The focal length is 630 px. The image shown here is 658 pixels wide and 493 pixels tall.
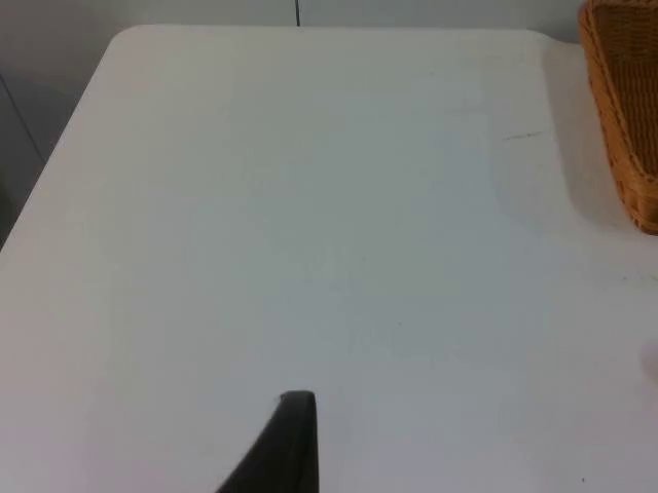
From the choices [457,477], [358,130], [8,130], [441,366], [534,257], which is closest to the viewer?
[457,477]

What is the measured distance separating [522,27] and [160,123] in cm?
44.5

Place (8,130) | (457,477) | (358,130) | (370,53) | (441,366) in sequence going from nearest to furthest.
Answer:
(457,477)
(441,366)
(358,130)
(370,53)
(8,130)

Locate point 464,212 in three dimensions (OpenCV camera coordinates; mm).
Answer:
(116, -40, 557)

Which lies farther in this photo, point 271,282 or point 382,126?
point 382,126

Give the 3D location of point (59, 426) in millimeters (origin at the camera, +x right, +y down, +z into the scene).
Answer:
(-186, 115, 433)

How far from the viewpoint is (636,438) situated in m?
0.419

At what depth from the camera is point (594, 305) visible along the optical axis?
0.489 m

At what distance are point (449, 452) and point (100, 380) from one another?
250 mm

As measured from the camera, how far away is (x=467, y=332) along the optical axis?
0.475 m

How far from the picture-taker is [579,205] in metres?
0.559

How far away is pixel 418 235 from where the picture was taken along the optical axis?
1.772 ft

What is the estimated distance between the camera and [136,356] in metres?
0.468

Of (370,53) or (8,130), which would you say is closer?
(370,53)

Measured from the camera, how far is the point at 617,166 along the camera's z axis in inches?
21.34

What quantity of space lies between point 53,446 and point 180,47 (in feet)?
1.608

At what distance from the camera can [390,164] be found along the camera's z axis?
0.601 m

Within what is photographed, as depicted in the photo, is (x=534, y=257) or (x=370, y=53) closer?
(x=534, y=257)

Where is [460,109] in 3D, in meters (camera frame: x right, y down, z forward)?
(0.131, -0.154, 0.655)

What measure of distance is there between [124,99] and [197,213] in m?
0.201

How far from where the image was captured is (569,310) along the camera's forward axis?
19.17 inches

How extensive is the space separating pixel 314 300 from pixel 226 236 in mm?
104

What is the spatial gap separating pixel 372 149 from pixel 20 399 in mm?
371
